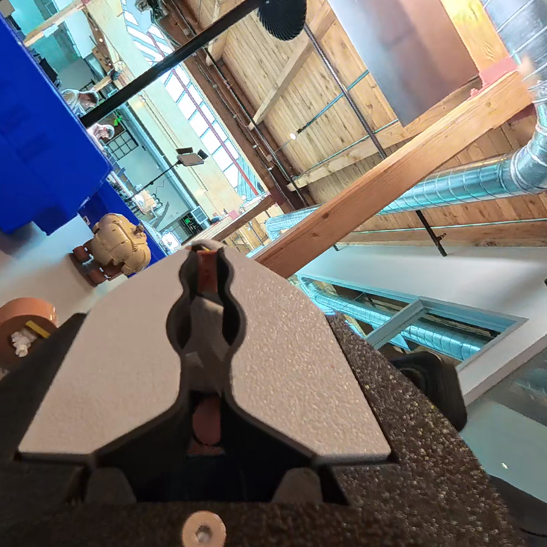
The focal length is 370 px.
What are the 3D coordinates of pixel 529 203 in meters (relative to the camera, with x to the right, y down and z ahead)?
(1.997, -0.553, 3.395)

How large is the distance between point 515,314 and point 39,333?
2.958 m

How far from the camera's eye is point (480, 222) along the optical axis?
397.2cm

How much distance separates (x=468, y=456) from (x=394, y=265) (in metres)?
4.508

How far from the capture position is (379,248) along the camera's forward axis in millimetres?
5165

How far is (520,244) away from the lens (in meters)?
3.376

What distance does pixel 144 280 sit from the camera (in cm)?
10.2

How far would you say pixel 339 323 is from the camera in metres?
0.095

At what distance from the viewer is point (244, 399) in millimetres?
71

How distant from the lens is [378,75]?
220.2cm

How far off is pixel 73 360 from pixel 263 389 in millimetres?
41

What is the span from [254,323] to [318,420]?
0.029 m

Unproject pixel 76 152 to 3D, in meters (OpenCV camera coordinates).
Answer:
(-0.151, -0.093, 0.263)

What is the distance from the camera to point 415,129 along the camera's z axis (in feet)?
11.252

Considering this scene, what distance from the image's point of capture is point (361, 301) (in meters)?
5.237

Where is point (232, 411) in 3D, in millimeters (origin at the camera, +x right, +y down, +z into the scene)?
(-8, 26, 69)

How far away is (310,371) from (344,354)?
10 millimetres
